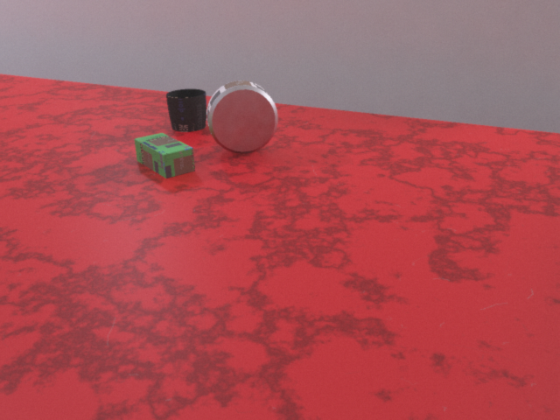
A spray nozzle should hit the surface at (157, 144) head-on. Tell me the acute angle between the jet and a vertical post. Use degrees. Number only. 1
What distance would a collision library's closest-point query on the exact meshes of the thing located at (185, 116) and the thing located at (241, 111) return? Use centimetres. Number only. 8.0
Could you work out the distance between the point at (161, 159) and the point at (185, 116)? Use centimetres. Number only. 17.0
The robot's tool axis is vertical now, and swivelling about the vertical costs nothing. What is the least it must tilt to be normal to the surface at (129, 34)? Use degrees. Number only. 90
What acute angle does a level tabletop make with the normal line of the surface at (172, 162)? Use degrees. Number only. 0
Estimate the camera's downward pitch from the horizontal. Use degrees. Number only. 25
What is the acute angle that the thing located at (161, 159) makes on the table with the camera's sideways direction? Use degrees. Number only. 53
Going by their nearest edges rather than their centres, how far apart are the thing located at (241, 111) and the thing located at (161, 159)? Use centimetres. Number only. 4.2
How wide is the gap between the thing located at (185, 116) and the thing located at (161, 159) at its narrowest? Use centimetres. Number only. 9.2
